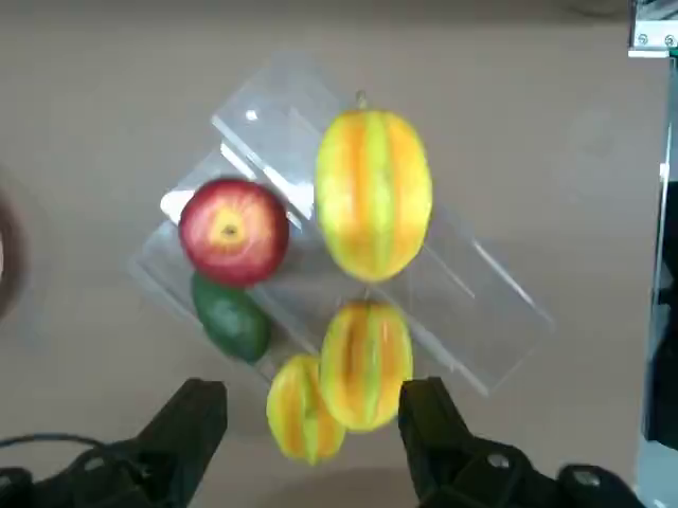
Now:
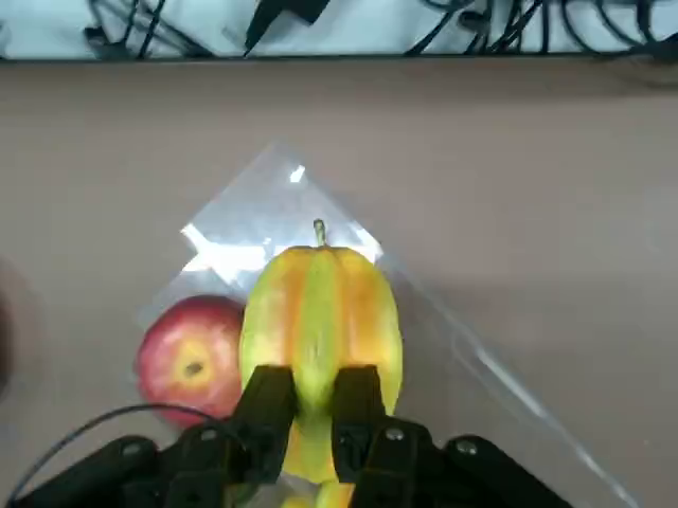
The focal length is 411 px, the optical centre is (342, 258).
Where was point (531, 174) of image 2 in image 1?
[487, 91]
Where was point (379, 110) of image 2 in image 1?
[359, 30]
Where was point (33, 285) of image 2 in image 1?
[37, 193]
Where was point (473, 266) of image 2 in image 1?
[438, 171]
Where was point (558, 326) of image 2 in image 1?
[505, 221]
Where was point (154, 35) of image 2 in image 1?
out of view
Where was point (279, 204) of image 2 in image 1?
[292, 99]
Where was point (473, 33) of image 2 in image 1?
out of view
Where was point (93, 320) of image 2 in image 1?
[101, 224]
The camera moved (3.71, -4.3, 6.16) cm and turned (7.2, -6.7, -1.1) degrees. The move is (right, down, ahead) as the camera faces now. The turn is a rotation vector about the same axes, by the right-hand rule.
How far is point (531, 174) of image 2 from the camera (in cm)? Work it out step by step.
Same point in image 1: (487, 91)
Lens distortion: small
Without the rotation = (487, 91) rotated by (-7.2, 6.7, 1.1) degrees = (539, 145)
Parallax in y = 145 - 174 = -29 px
Pixels from centre = 145 - 258 = -113 px
Depth = (focal length × move down - pixels from centre × move ahead) / parallax = (411 × (-4.3) - (-113) × 6.16) / (-29) = (-1767.3 - (-696.08)) / (-29) = -1071.22 / (-29) = 36.9 cm
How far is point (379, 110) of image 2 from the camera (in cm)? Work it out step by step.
Same point in image 1: (359, 30)
Lens distortion: small
Without the rotation = (359, 30) rotated by (-7.2, 6.7, 1.1) degrees = (409, 92)
Parallax in x = 409 - 379 = 30 px
Pixels from centre = 409 - 342 = 67 px
Depth = (focal length × move right - pixels from centre × move ahead) / parallax = (411 × 3.71 - 67 × 6.16) / 30 = (1524.81 - 412.72) / 30 = 1112.09 / 30 = 37.1 cm
